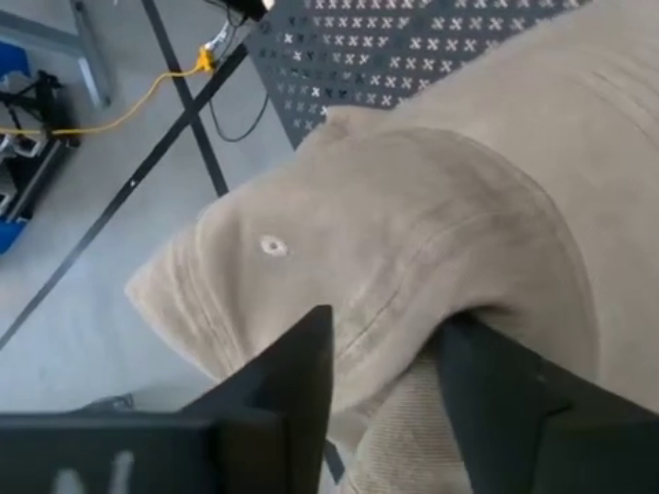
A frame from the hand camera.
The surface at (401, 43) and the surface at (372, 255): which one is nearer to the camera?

surface at (372, 255)

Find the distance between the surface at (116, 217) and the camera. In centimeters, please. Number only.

232.7

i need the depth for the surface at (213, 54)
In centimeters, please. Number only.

184.9

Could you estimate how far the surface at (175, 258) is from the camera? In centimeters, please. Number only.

13.1

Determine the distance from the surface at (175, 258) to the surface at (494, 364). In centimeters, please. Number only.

9.5

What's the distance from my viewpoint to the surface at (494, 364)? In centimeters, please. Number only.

7.1

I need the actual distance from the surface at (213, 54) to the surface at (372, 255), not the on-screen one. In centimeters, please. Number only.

198.4

